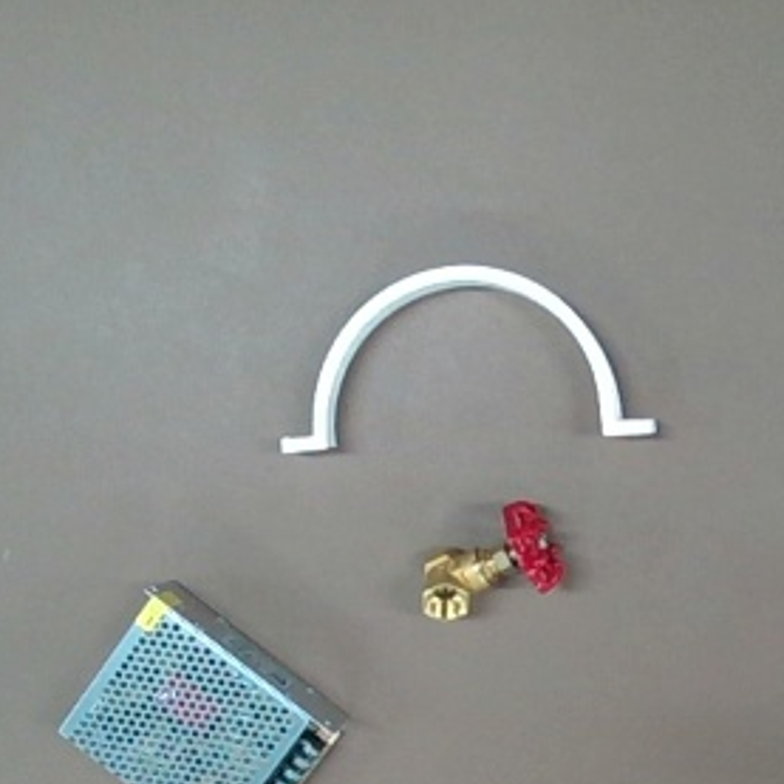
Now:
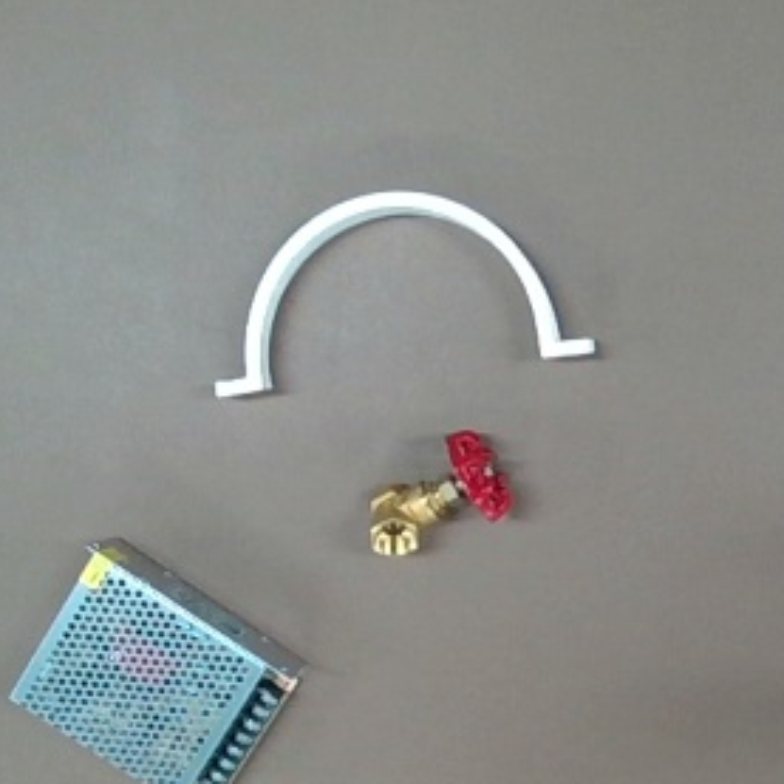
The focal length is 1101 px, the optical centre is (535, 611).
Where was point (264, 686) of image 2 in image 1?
[307, 737]
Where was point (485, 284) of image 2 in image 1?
[552, 359]
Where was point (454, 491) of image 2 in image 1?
[507, 560]
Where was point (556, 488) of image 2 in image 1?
[607, 562]
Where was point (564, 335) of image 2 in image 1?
[626, 414]
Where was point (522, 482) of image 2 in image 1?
[574, 555]
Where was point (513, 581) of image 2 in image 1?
[559, 651]
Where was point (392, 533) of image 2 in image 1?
[443, 597]
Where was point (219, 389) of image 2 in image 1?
[285, 445]
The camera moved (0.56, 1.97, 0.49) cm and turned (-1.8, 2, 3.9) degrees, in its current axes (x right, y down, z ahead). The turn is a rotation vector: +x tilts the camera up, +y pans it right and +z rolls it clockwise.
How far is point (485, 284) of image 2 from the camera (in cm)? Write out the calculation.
In image 1: (552, 359)
Lens distortion: small
Corrected for the turn = (552, 359) rotated by (1.8, -2, -3.9) degrees = (495, 323)
Parallax in y = 323 − 284 = 39 px
Pixels from centre = 323 − 611 = -288 px
Depth = (focal length × move down − pixels from centre × move ahead) / parallax = (1101 × 1.97 − (-288) × 0.49) / 39 = (2168.97 − (-141.12)) / 39 = 2310.09 / 39 = 59.2 cm
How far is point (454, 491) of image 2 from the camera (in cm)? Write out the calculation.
In image 1: (507, 560)
Lens distortion: small
Corrected for the turn = (507, 560) rotated by (1.8, -2, -3.9) degrees = (464, 529)
Parallax in y = 529 − 491 = 38 px
Pixels from centre = 529 − 611 = -82 px
Depth = (focal length × move down − pixels from centre × move ahead) / parallax = (1101 × 1.97 − (-82) × 0.49) / 38 = (2168.97 − (-40.18)) / 38 = 2209.15 / 38 = 58.1 cm
